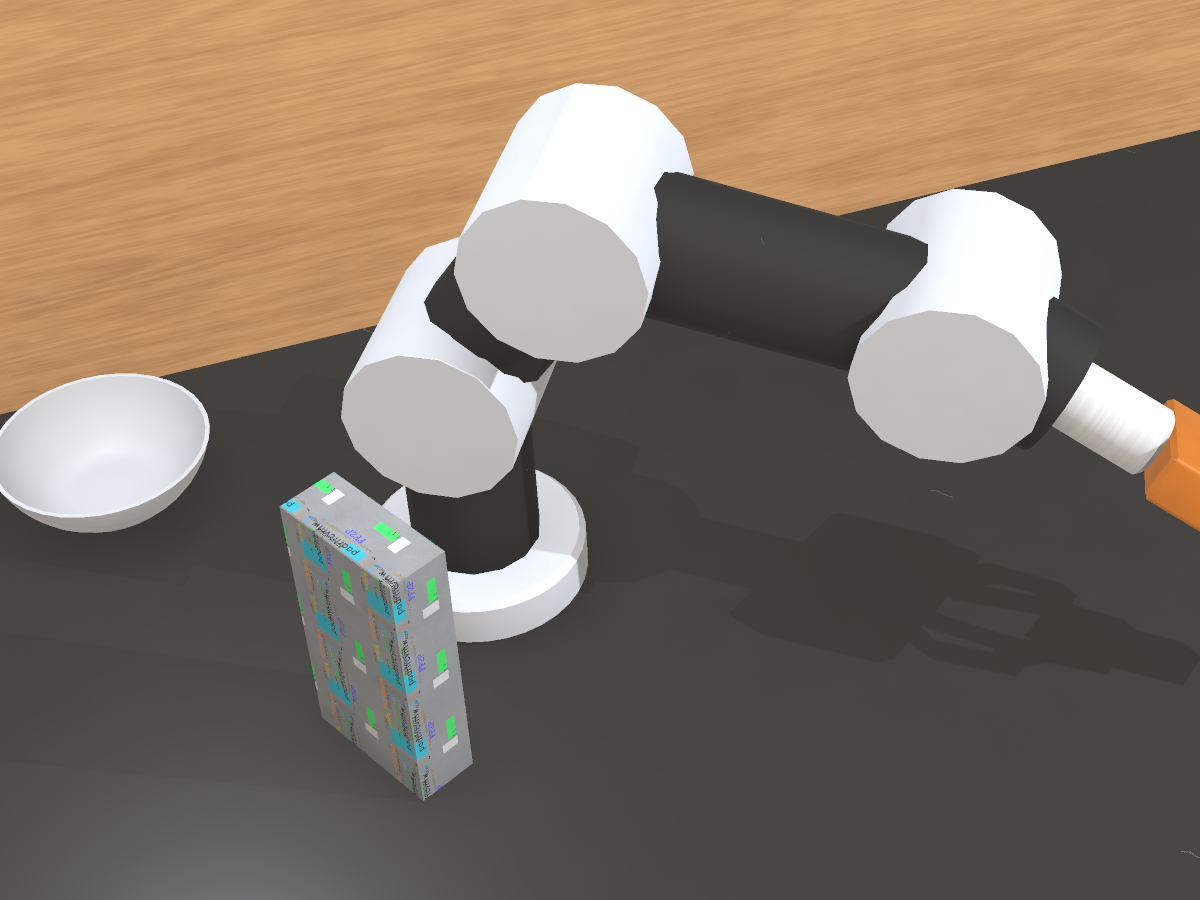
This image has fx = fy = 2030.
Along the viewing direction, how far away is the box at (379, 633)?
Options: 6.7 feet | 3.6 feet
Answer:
3.6 feet
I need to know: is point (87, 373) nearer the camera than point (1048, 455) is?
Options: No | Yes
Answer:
No
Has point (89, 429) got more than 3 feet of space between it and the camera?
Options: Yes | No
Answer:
Yes
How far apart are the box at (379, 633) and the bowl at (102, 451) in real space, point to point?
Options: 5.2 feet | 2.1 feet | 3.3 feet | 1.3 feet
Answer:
1.3 feet
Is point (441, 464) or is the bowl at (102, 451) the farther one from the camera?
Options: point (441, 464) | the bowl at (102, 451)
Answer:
the bowl at (102, 451)
